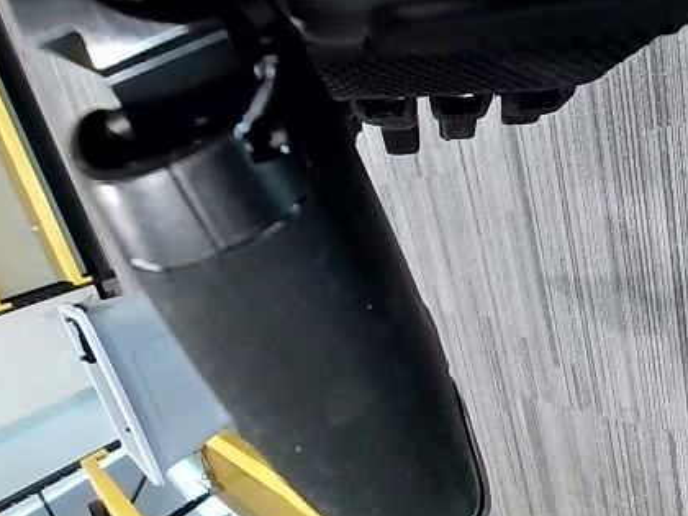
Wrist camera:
- point [557, 379] depth value: 78.6 cm
- less depth (point [287, 238] vs point [552, 230]): point [287, 238]
- depth reading for point [621, 425]: 72.7 cm
- viewer distance to point [616, 379]: 70.4 cm
- depth of point [556, 331]: 75.8 cm
